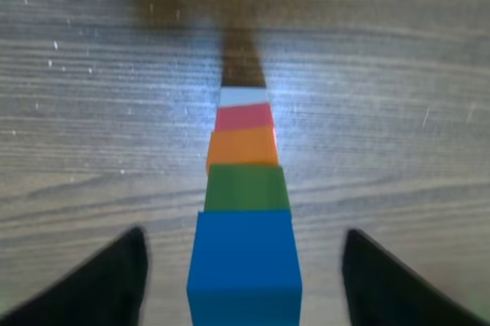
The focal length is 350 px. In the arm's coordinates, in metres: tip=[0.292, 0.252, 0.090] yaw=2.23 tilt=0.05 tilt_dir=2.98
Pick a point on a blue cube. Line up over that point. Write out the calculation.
Blue cube: at (245, 256)
Where the gripper would land: (247, 245)
Gap right in the image ~ -0.001 m
Gap up in the image ~ 0.008 m, after correcting for the viewing angle (in raw pixels, the point is below the landing spot)
Image right, in the arm's axes = (cos(yaw), sin(yaw)) = (cos(2.23), sin(2.23)) = (-0.612, 0.790)
Image up, in the arm's axes = (-sin(yaw), cos(yaw)) = (-0.790, -0.612)
Move = gap right * image right + gap up * image up = -0.001 * (-0.612, 0.790) + 0.008 * (-0.790, -0.612) = (-0.006, -0.006) m
New position = tip + move = (0.292, 0.252) + (-0.006, -0.006) = (0.286, 0.246) m
Length of the move = sqrt((-0.006)**2 + (-0.006)**2) = 0.008 m
Lined up before the move (within 0.02 m)? 0.008 < 0.02, so yes
